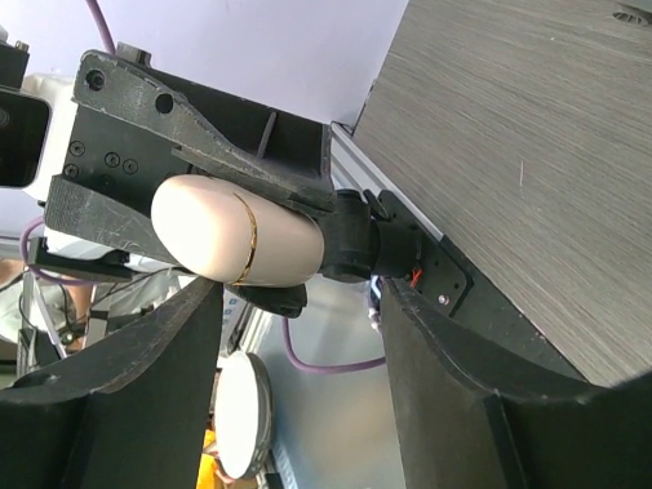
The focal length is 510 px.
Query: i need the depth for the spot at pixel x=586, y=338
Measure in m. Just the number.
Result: 0.398
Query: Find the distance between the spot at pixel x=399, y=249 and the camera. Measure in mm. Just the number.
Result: 549
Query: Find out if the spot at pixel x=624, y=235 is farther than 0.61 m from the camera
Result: No.
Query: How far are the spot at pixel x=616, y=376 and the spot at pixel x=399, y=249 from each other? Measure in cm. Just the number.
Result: 23.6
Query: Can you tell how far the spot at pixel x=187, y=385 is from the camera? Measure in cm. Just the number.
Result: 10.7
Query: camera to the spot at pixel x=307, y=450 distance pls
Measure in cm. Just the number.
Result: 74.7
